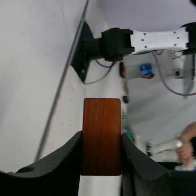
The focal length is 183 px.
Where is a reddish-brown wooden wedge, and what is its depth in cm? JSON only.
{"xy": [101, 136], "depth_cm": 13.7}
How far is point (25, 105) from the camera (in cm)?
33.1
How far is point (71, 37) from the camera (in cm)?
50.0
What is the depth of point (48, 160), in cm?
8.7
